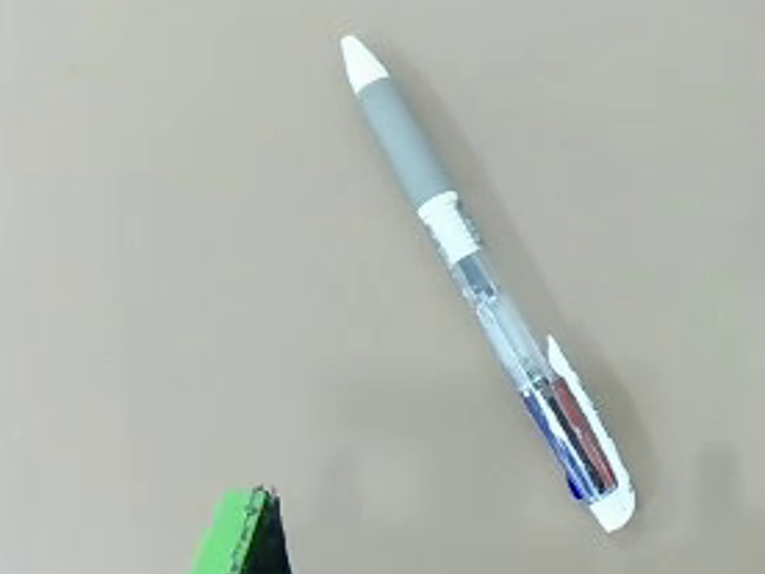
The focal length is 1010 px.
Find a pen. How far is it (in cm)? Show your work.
Position in the image: (539, 370)
Edges: (352, 36), (624, 523)
Size in the image = √((624 - 352)² + (523 - 36)²) = 558 px
True size ≈ 13.9 cm
Depth = focal length · true size / size in the image = 1010 · 13.9 / 558 = 25.2 cm
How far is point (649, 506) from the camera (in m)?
0.237
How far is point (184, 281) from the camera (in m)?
0.260
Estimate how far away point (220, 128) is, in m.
0.264
